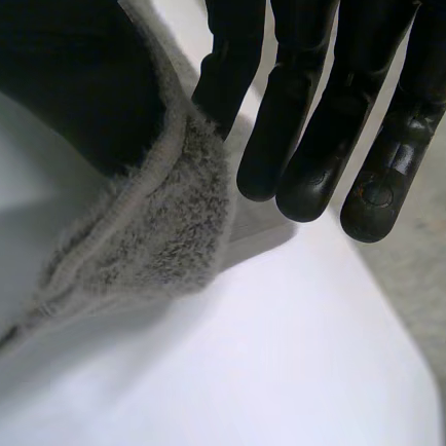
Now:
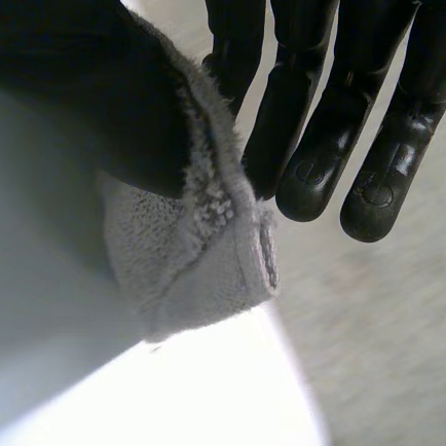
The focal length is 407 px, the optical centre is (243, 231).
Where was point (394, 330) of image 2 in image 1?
out of view
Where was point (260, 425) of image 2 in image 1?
[375, 371]
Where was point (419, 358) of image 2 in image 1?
out of view
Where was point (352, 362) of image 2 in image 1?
out of view
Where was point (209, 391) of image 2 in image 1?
[329, 345]
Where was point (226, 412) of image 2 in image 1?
[347, 362]
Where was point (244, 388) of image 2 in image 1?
[356, 339]
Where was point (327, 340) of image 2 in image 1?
[423, 284]
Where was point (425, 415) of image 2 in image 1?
out of view
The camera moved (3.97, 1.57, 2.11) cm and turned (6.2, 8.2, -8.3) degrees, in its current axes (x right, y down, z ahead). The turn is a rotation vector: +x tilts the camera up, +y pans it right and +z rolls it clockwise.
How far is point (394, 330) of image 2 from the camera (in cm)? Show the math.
Match in image 1: out of view, so can't triangulate
Depth by eye ≈ 59.7 cm
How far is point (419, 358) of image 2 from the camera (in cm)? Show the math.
Match in image 1: out of view, so can't triangulate
Depth by eye ≈ 59.1 cm
